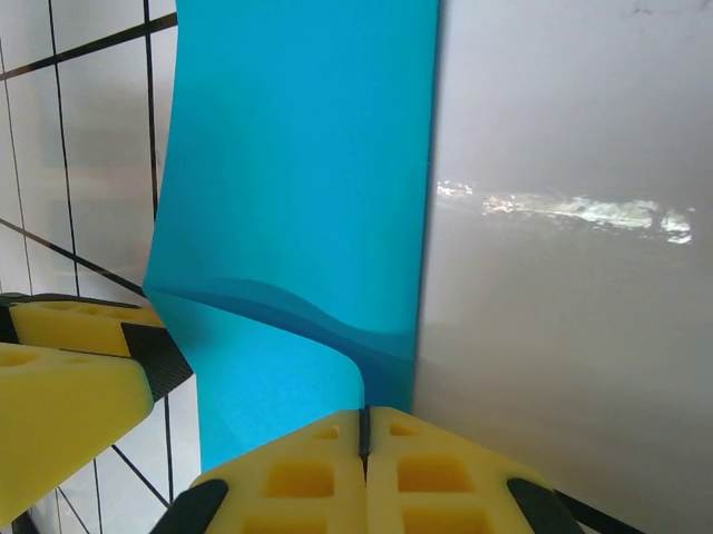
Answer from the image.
distance from camera to pixel (609, 210), in mm?

68

For this image, determine the depth of pixel (241, 463). Measure in mm.

69

What depth would a depth sensor at the camera report for pixel (464, 135), in mm?

82

From where this photo was taken, how far away is pixel (68, 501), in mm?

328

How far does pixel (459, 481) lie from the point of view of this shot, in mm?

70

What's the distance from my viewpoint to pixel (291, 298), in mm?

117

